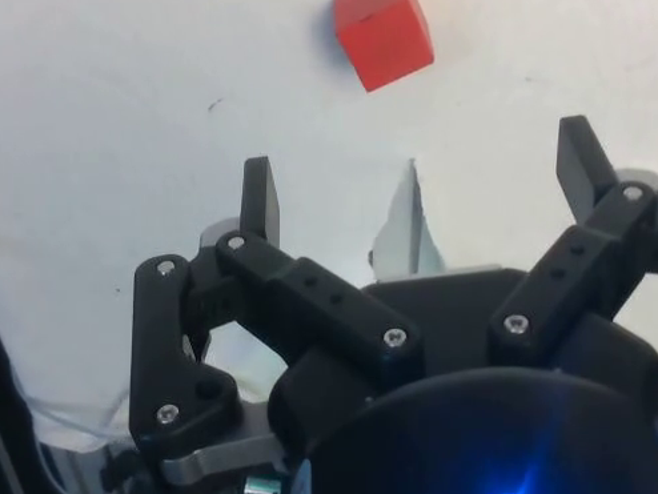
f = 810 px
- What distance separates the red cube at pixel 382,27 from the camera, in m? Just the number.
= 0.503
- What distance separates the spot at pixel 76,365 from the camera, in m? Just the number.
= 0.784
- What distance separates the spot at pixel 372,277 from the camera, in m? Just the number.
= 0.710
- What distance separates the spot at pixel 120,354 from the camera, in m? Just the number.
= 0.776
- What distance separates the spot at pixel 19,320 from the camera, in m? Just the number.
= 0.744
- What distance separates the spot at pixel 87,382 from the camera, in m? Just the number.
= 0.800
